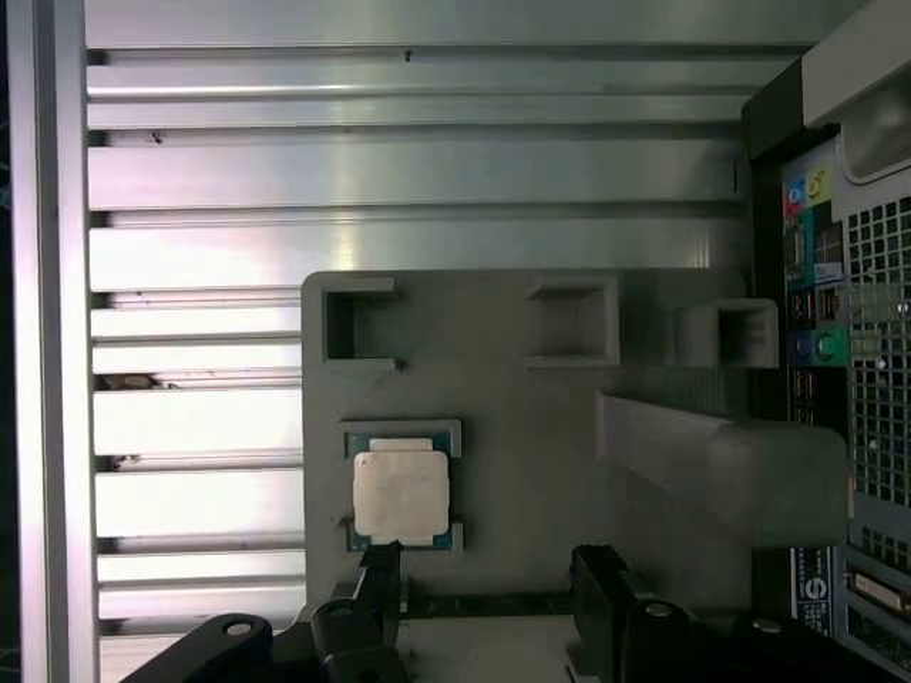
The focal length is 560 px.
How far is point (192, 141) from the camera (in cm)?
27.3
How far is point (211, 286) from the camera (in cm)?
27.2
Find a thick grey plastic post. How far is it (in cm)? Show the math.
Position in the image: (770, 480)
Edge pixels: (713, 519), (728, 419)
Span in pixels = √((728 − 713)² + (519 − 419)²) = 101 px
True span ≈ 2.6 cm
Depth = focal length × true span ÷ span in pixels = 560 × 2.6 ÷ 101 = 14.4 cm
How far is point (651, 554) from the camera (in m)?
0.272
